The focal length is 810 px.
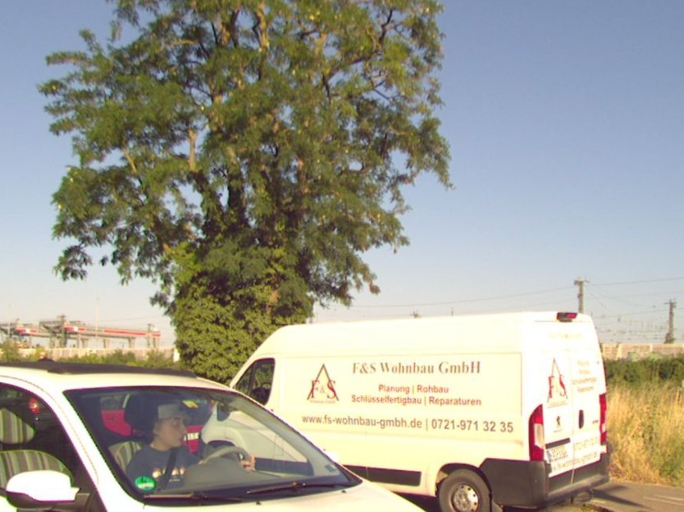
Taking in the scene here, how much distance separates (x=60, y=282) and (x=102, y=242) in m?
1.89

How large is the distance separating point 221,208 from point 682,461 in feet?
42.4

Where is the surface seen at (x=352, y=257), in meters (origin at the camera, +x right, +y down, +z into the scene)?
(0.26, 0.05, 20.87)

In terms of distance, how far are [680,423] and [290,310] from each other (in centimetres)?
1082

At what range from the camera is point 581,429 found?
31.0ft

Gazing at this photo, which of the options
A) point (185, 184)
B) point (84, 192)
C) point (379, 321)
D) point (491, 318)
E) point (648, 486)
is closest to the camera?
point (491, 318)

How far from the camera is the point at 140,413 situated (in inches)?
166

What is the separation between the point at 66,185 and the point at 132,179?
3.71 meters

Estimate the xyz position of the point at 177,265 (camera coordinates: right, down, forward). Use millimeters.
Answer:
(-4423, 244, 21501)

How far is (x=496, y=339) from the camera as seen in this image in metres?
9.03

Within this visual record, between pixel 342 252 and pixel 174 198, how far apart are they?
6231mm

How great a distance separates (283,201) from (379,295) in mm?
3758

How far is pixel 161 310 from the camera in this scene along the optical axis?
83.4 ft

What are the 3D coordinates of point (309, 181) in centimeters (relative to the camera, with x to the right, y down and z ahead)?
(-94, -204, 2323)

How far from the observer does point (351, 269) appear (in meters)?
20.9

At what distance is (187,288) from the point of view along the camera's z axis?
22.1 m

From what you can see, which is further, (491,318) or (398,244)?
(398,244)

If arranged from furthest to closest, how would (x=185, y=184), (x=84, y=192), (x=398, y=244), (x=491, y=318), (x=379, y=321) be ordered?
(x=185, y=184), (x=398, y=244), (x=84, y=192), (x=379, y=321), (x=491, y=318)

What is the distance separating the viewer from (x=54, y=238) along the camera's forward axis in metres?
22.4

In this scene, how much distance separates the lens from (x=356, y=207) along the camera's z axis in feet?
66.3

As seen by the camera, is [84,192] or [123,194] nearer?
[84,192]

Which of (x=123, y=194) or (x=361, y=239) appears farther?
(x=123, y=194)

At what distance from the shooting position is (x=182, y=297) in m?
22.0
